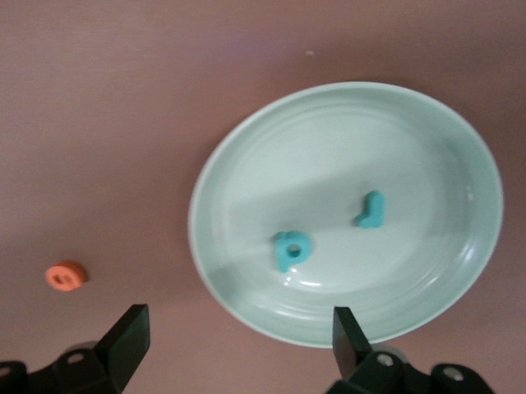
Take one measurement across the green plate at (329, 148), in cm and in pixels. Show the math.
True size ≈ 19.6 cm
Edges: (188, 232), (502, 196)
Apparent size = √((502 - 188)² + (232 - 196)²) = 316 px
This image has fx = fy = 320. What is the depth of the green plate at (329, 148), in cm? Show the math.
Depth = focal length · true size / apparent size = 320 · 19.6 / 316 = 19.8 cm
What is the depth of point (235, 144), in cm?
19.1
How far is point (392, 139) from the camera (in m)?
0.199
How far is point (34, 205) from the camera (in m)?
0.236
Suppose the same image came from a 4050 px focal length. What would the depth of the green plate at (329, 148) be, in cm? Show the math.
Depth = focal length · true size / apparent size = 4050 · 19.6 / 316 = 251.2 cm
